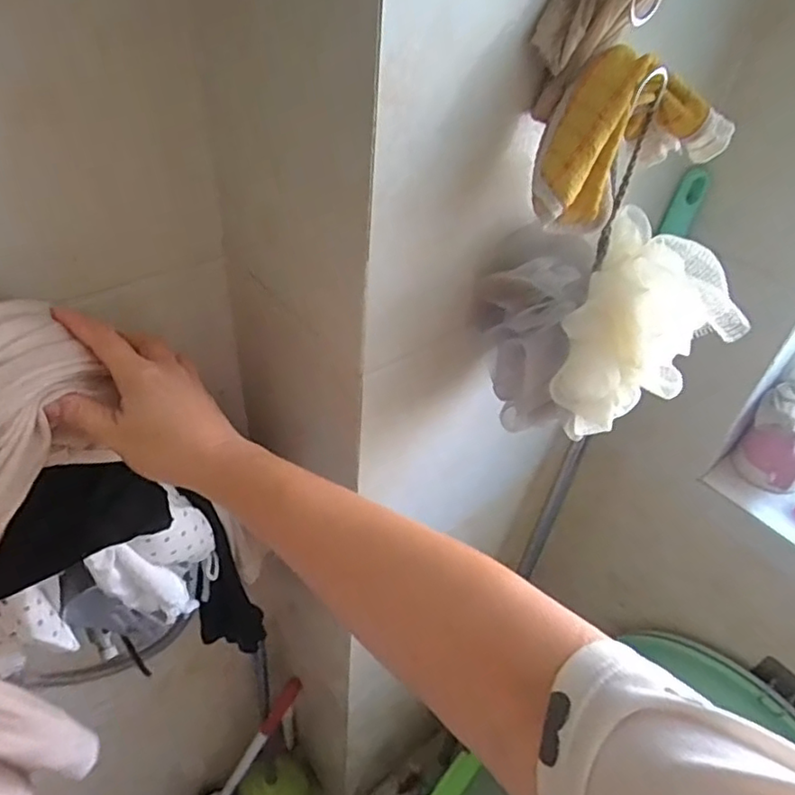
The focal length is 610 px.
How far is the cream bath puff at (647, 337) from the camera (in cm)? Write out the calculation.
Edge pixels: (681, 237), (578, 440)
True size ≈ 16.5 cm
Size in pixels = √((681 - 578)² + (440 - 237)²) = 228 px
Depth = focal length · true size / size in pixels = 610 · 16.5 / 228 = 44.1 cm
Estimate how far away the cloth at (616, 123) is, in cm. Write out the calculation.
Edge pixels: (535, 214), (712, 106)
True size ≈ 13.3 cm
Size in pixels = √((712 - 535)² + (214 - 106)²) = 207 px
Depth = focal length · true size / size in pixels = 610 · 13.3 / 207 = 39.2 cm
